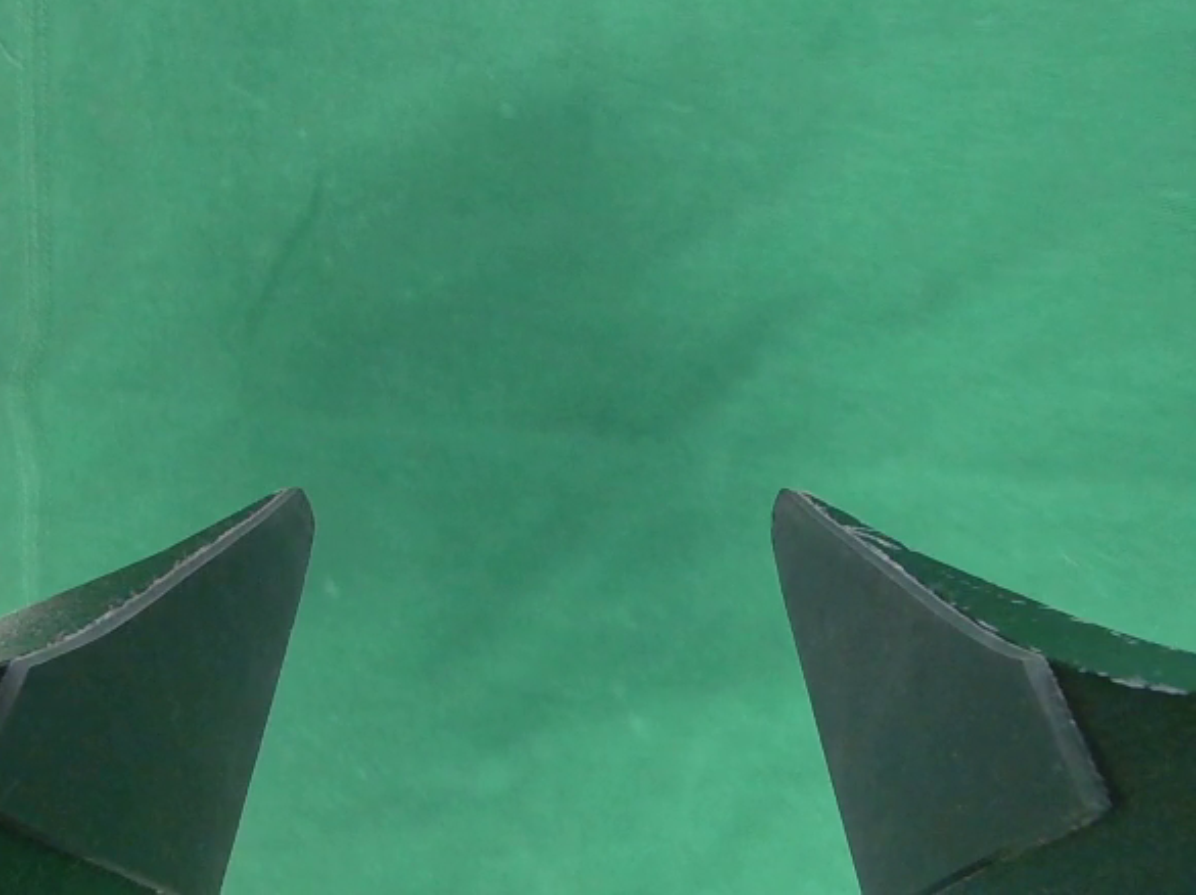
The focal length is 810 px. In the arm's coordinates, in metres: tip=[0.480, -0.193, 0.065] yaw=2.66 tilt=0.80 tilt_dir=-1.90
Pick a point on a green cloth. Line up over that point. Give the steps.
Green cloth: pixel (538, 240)
Spot straight below the gripper: (572, 469)
Offset right in the image: about -0.008 m
Offset up in the image: about 0.054 m
Image right, in the arm's axes = (cos(yaw), sin(yaw)) = (cos(2.66), sin(2.66)) = (-0.886, 0.463)
Image up, in the arm's axes = (-sin(yaw), cos(yaw)) = (-0.463, -0.886)
Move = offset right * image right + offset up * image up = -0.008 * (-0.886, 0.463) + 0.054 * (-0.463, -0.886) = (-0.018, -0.052) m
Target = tip + move = (0.480, -0.193) + (-0.018, -0.052) = (0.462, -0.245) m
Distance to move = sqrt((-0.018)^2 + (-0.052)^2) = 0.055 m
Lined up before the move (within 0.02 m)? 0.055 >= 0.02, so no
